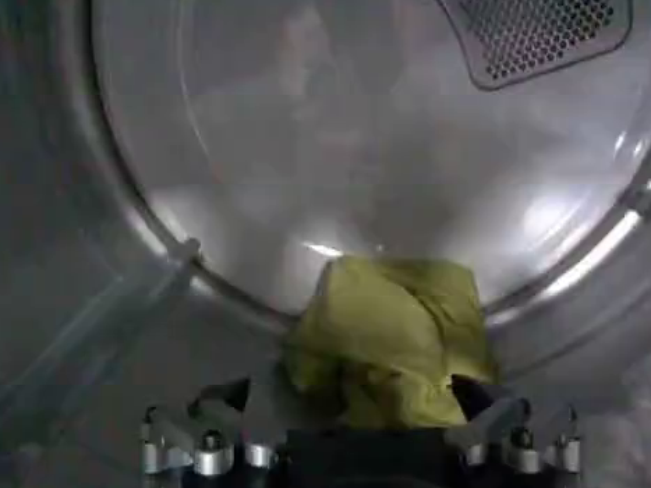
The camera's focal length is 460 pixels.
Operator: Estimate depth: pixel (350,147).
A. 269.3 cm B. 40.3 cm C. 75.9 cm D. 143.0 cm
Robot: B
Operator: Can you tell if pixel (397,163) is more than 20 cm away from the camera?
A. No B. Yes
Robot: B
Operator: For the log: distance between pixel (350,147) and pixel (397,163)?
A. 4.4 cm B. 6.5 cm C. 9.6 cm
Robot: A
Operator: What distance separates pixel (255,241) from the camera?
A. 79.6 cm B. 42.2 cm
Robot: B
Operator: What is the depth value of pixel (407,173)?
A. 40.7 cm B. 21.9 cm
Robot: A
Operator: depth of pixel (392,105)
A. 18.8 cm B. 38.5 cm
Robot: B
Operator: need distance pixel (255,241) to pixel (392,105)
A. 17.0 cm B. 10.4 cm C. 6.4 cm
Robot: A
